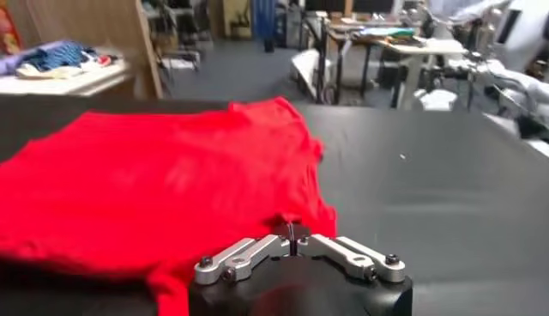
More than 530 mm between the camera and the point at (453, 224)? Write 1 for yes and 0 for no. 0
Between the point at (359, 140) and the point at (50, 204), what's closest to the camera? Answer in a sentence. That would be the point at (50, 204).
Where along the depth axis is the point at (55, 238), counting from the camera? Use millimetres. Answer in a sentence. That's 283 mm.
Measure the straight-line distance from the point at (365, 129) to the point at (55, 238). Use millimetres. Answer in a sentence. It comes to 520 mm.
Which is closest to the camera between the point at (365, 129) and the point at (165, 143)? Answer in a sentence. The point at (165, 143) is closest.
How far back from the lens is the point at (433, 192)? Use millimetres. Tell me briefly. Estimated at 399 mm.
